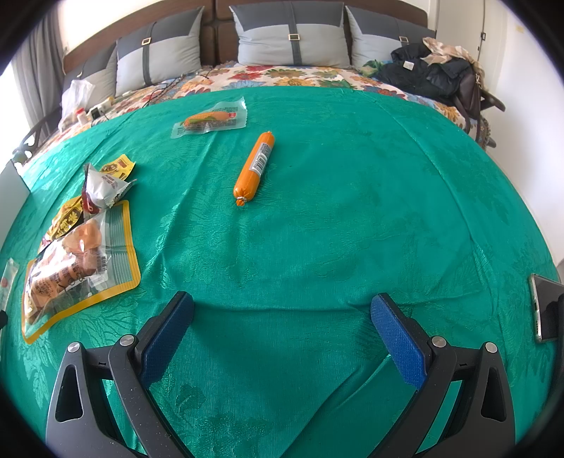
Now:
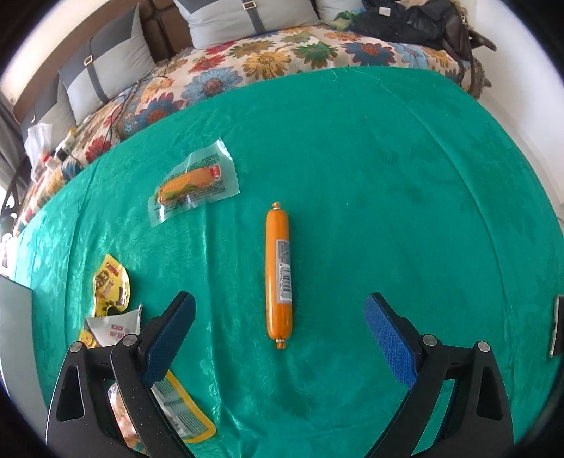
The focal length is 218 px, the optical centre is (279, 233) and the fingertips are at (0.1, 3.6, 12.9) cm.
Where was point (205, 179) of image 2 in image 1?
[223, 117]
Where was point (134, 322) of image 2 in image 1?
[123, 183]
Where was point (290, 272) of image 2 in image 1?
[265, 163]
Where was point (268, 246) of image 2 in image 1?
[254, 148]
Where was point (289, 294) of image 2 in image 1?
[260, 171]
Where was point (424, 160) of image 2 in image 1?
[394, 139]
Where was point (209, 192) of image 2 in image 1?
[223, 124]
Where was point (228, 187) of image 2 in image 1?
[238, 124]
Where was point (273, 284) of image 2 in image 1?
[249, 162]
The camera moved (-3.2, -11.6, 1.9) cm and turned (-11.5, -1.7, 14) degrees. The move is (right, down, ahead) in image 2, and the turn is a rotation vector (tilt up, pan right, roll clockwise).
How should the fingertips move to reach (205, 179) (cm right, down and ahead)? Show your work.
Same point in image 1: (223, 117)
Lens distortion: too large to triangulate
Depth by eye ≈ 18.2 cm
Right of the camera ≈ -6.6 cm
Down from the camera ≈ -4.8 cm
From the fingertips = (right, down, depth) − fingertips = (-6.6, -4.8, 18.2) − (0.1, 3.6, 12.9) = (-6.7, -8.4, 5.3) cm
Would the fingertips close on that exact spot? no
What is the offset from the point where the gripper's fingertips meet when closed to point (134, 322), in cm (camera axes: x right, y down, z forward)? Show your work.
Same point in image 1: (123, 183)
Lens distortion: too large to triangulate
Depth by eye ≈ 13.9 cm
Right of the camera ≈ -12.0 cm
Down from the camera ≈ 7.3 cm
From the fingertips = (right, down, depth) − fingertips = (-12.0, 7.3, 13.9) − (0.1, 3.6, 12.9) = (-12.1, 3.7, 1.0) cm
Would the fingertips close on that exact spot? no
